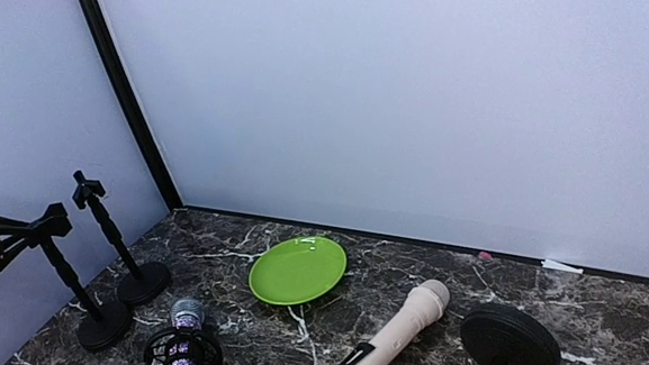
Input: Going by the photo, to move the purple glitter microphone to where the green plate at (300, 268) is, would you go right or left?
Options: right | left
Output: right
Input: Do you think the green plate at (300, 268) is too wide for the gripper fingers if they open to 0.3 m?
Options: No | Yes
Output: No
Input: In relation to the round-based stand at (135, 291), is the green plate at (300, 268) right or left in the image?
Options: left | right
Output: right
